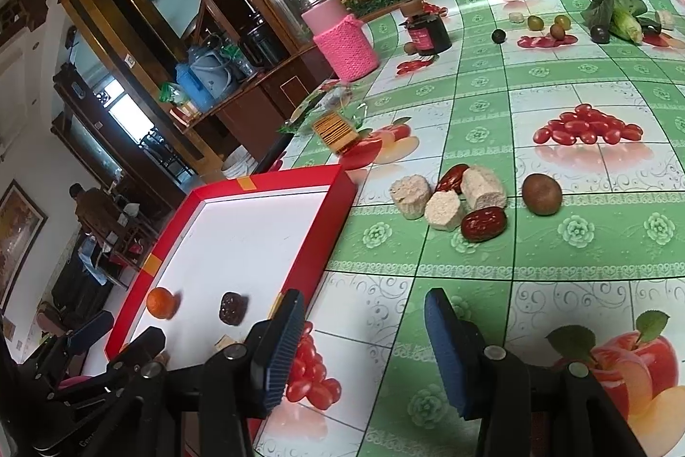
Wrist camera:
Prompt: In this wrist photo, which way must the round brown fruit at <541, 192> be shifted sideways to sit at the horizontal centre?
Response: left

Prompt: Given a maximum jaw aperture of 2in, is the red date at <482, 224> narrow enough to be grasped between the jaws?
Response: Yes

